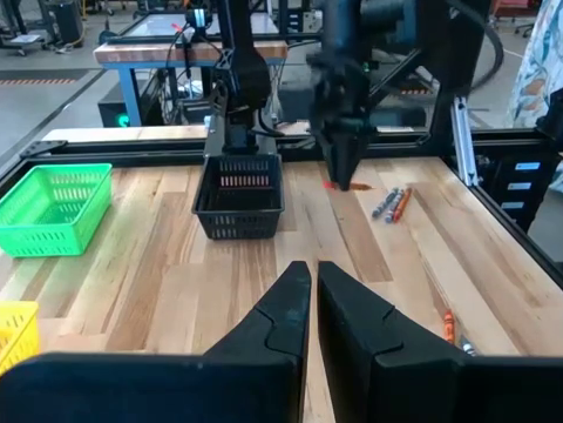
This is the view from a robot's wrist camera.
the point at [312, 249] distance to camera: 481 millimetres
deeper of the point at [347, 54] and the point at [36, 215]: The point at [36, 215]
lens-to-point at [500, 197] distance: 748 millimetres
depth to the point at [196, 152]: 676 millimetres
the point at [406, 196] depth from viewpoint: 582 millimetres
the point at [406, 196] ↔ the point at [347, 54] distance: 265 millimetres
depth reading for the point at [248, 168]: 589 millimetres
